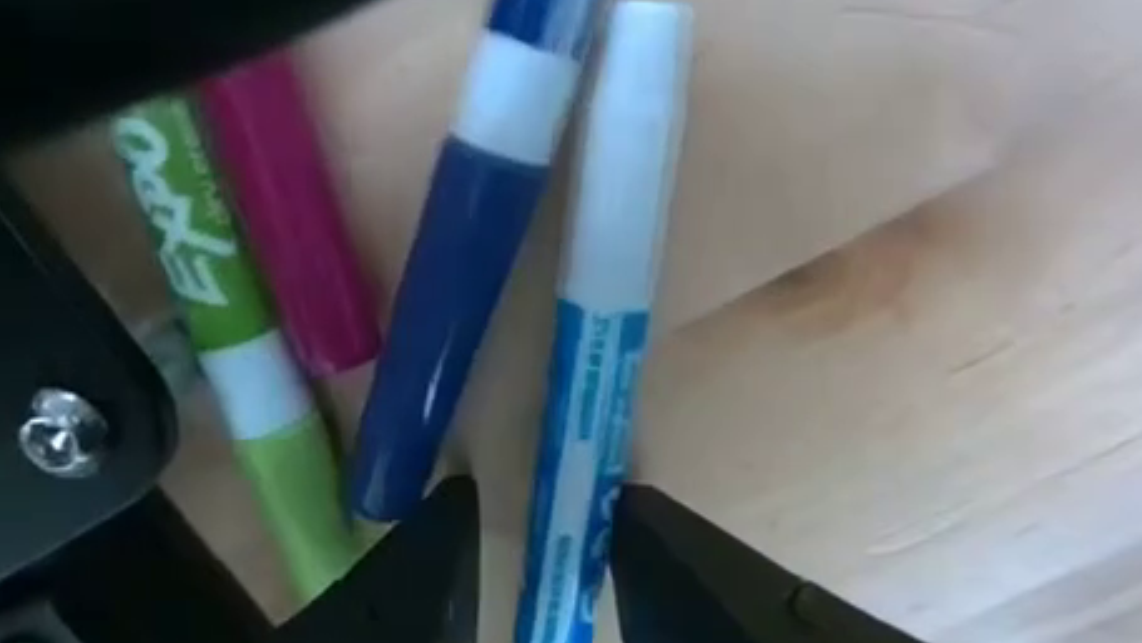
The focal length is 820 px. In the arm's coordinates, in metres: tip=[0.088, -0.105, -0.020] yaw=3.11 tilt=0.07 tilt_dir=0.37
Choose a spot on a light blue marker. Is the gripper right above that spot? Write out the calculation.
Light blue marker: at (596, 347)
Spot straight below the gripper: (552, 518)
Offset right in the image ≈ 0.004 m
Offset up in the image ≈ 0.026 m
Image right, in the arm's axes = (cos(yaw), sin(yaw)) = (cos(3.11), sin(3.11)) = (-1.000, 0.032)
Image up, in the arm's axes = (-sin(yaw), cos(yaw)) = (-0.032, -1.000)
Move = offset right × image right + offset up × image up = 0.004 × (-1.000, 0.032) + 0.026 × (-0.032, -1.000) = (-0.005, -0.026) m
Goal = tip + move = (0.088, -0.105) + (-0.005, -0.026) = (0.083, -0.131) m
Length of the move = √((-0.005)² + (-0.026)²) = 0.026 m
Lined up (within 0.02 m)? 0.026 ≥ 0.02, so no
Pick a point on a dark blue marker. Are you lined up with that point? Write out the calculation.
Dark blue marker: at (453, 295)
Spot straight below the gripper: (552, 518)
Offset right in the image ≈ -0.012 m
Offset up in the image ≈ 0.034 m
Image right, in the arm's axes = (cos(yaw), sin(yaw)) = (cos(3.11), sin(3.11)) = (-1.000, 0.032)
Image up, in the arm's axes = (-sin(yaw), cos(yaw)) = (-0.032, -1.000)
Move = offset right × image right + offset up × image up = -0.012 × (-1.000, 0.032) + 0.034 × (-0.032, -1.000) = (0.011, -0.034) m
Goal = tip + move = (0.088, -0.105) + (0.011, -0.034) = (0.099, -0.139) m
Length of the move = √(0.011² + (-0.034)²) = 0.036 m
Lined up (within 0.02 m)? 0.036 ≥ 0.02, so no
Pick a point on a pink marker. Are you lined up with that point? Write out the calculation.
Pink marker: at (292, 214)
Spot straight below the gripper: (552, 518)
Offset right in the image ≈ -0.029 m
Offset up in the image ≈ 0.041 m
Image right, in the arm's axes = (cos(yaw), sin(yaw)) = (cos(3.11), sin(3.11)) = (-1.000, 0.032)
Image up, in the arm's axes = (-sin(yaw), cos(yaw)) = (-0.032, -1.000)
Move = offset right × image right + offset up × image up = -0.029 × (-1.000, 0.032) + 0.041 × (-0.032, -1.000) = (0.028, -0.042) m
Goal = tip + move = (0.088, -0.105) + (0.028, -0.042) = (0.116, -0.147) m
Length of the move = √(0.028² + (-0.042)²) = 0.050 m
Lined up (within 0.02 m)? 0.050 ≥ 0.02, so no
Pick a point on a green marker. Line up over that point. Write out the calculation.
Green marker: at (227, 295)
Spot straight below the gripper: (552, 518)
Offset right in the image ≈ -0.037 m
Offset up in the image ≈ 0.033 m
Image right, in the arm's axes = (cos(yaw), sin(yaw)) = (cos(3.11), sin(3.11)) = (-1.000, 0.032)
Image up, in the arm's axes = (-sin(yaw), cos(yaw)) = (-0.032, -1.000)
Move = offset right × image right + offset up × image up = -0.037 × (-1.000, 0.032) + 0.033 × (-0.032, -1.000) = (0.036, -0.034) m
Goal = tip + move = (0.088, -0.105) + (0.036, -0.034) = (0.124, -0.139) m
Length of the move = √(0.036² + (-0.034)²) = 0.050 m
Already lined up (within 0.02 m)? 0.050 ≥ 0.02, so no
